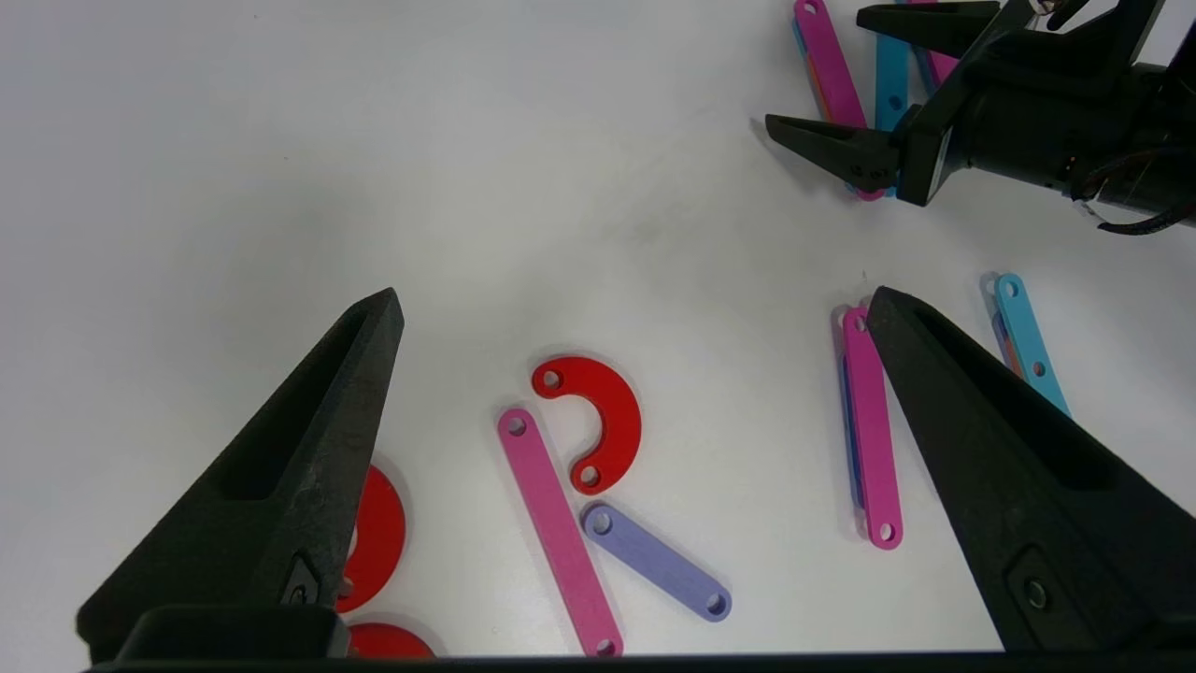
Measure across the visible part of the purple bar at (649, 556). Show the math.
Physical size ≈ 9.1 cm
Edges: (584, 510), (729, 613)
Apparent size = √((729 − 584)² + (613 − 510)²) = 178 px
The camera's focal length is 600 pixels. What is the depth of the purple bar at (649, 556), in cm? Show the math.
Distance = focal length × physical size ÷ apparent size = 600 × 9.1 ÷ 178 = 30.7 cm
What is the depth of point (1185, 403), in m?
0.391
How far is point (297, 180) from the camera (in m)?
0.289
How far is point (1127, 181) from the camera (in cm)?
25.0
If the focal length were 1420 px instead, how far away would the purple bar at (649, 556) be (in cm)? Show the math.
Distance = focal length × physical size ÷ apparent size = 1420 × 9.1 ÷ 178 = 72.6 cm
